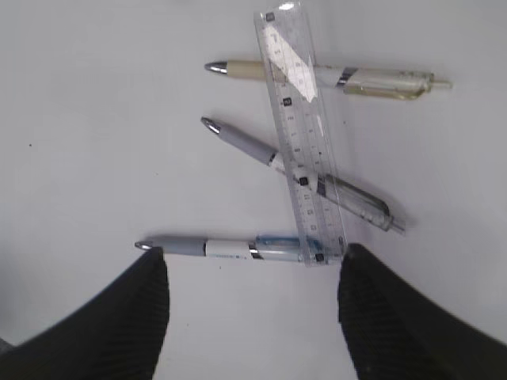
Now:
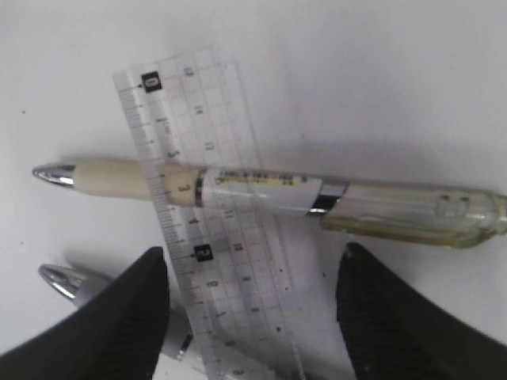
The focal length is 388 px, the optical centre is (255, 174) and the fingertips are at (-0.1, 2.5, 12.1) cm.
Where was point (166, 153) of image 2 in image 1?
[274, 52]
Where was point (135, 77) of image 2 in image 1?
[263, 14]
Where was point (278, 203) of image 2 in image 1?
[324, 78]
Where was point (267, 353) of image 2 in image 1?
[315, 155]
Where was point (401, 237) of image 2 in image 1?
[381, 94]
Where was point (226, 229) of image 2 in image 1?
[299, 89]
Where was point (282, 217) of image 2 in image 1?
[325, 87]
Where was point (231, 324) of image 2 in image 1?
[298, 139]
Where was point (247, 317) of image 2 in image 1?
[306, 136]
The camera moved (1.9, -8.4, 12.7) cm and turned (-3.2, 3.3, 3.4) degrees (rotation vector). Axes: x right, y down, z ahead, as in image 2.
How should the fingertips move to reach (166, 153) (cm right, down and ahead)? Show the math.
Match in image 1: (274, 52)
Lens distortion: small
Corrected for the turn = (274, 52) rotated by (3.2, -3.3, -3.4) degrees = (244, 28)
Disparity in y = 28 - 153 = -125 px
Pixels from centre = 28 - 174 = -146 px
Depth = (focal length · move down - pixels from centre · move ahead) / disparity = (388 · (-8.4) - (-146) · 12.7) / (-125) = (-3259.2 - (-1854.2)) / (-125) = -1405 / (-125) = 11.2 cm
Right of the camera = (x - centre x) · depth / focal length = (166 - 255) · 11.2 / 388 = -2.6 cm
Down from the camera = (y - centre y) · depth / focal length = (153 - 174) · 11.2 / 388 = -0.6 cm
From the fingertips = (right, down, depth) - fingertips = (-2.6, -0.6, 11.2) - (-0.1, 2.5, 12.1) = (-2.5, -3.1, -0.9) cm
Between the fingers? no
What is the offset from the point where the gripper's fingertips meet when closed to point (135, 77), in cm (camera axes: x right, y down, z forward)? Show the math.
Match in image 1: (263, 14)
Lens distortion: small
Corrected for the turn = (263, 14) rotated by (3.2, -3.3, -3.4) degrees = (230, -12)
Disparity in x = 230 - 135 = 95 px
Pixels from centre = 230 - 255 = -25 px
Depth = (focal length · move right - pixels from centre · move ahead) / disparity = (388 · 1.9 - (-25) · 12.7) / 95 = (737.2 - (-317.5)) / 95 = 1054.7 / 95 = 11.1 cm
Right of the camera = (x - centre x) · depth / focal length = (135 - 255) · 11.1 / 388 = -3.4 cm
Down from the camera = (y - centre y) · depth / focal length = (77 - 174) · 11.1 / 388 = -2.8 cm
From the fingertips = (right, down, depth) - fingertips = (-3.4, -2.8, 11.1) - (-0.1, 2.5, 12.1) = (-3.3, -5.3, -1.0) cm
Between the fingers? no
